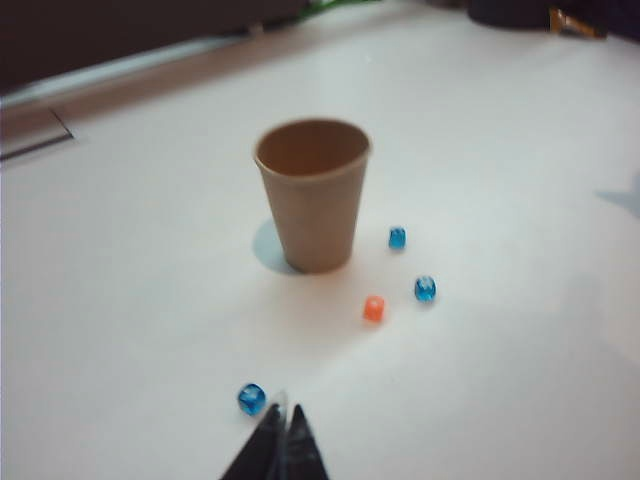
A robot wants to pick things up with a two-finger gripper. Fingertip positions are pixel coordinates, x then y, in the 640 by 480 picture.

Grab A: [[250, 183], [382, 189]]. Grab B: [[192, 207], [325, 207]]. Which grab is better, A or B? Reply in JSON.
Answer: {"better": "A", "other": "finger_hits_object"}

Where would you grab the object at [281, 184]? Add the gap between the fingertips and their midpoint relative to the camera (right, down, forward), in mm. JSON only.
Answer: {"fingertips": [[248, 186], [382, 179]], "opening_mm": 90, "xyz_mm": [-9, -39, 304]}

